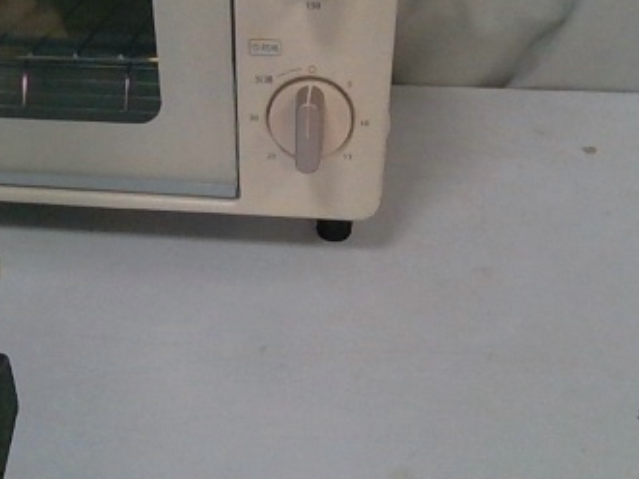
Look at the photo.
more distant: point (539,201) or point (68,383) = point (539,201)
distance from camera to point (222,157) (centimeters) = 34
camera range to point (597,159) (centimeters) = 47
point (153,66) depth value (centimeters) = 31
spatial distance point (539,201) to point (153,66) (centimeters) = 23
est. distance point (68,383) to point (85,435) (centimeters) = 3
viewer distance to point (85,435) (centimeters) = 28
